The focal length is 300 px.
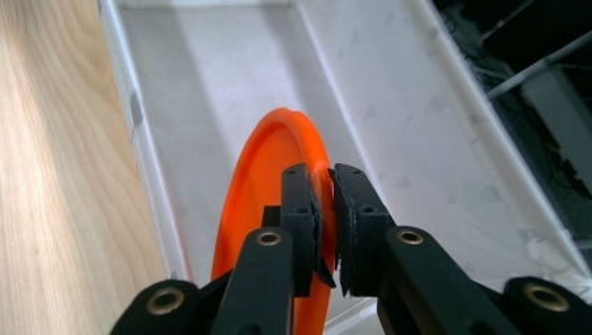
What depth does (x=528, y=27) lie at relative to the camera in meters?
1.576

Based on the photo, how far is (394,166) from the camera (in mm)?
392

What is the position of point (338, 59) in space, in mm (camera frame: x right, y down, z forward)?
(62, -155, 436)

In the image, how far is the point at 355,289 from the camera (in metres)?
0.081

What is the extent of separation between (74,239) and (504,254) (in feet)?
1.364

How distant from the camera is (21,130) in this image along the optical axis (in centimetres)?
30.7

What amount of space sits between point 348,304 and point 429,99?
9.81 inches

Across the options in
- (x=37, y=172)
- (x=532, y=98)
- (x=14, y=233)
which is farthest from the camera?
(x=532, y=98)

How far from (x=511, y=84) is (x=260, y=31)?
1.463 meters

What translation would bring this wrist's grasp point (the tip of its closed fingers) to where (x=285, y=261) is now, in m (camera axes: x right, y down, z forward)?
(-0.011, 0.014, -0.047)

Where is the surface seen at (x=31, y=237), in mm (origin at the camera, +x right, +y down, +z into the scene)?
(-247, 66, 281)

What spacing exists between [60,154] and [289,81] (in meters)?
0.286

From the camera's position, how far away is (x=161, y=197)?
14.8cm

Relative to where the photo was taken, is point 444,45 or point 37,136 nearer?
point 444,45

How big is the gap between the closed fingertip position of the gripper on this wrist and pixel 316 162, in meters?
0.015

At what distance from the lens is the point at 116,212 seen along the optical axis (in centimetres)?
31.1

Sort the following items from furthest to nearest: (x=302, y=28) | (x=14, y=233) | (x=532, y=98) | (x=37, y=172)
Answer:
(x=532, y=98)
(x=302, y=28)
(x=37, y=172)
(x=14, y=233)

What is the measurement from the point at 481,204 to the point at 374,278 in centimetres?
27.4

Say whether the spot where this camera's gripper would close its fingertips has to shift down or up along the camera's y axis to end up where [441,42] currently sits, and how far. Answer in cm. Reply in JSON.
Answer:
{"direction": "up", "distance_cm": 12.4}

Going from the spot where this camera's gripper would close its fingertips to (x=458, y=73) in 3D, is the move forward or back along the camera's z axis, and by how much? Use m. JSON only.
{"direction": "forward", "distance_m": 0.166}

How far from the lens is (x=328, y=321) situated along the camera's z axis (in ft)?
1.120

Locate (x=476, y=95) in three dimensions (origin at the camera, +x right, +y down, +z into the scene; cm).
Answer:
(16.2, -6.4, 27.0)

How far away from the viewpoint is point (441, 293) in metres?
0.055

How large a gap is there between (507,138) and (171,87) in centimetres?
36.4

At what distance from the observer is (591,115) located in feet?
4.110

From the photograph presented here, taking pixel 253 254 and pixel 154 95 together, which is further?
pixel 154 95

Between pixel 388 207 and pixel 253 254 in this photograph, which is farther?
pixel 388 207
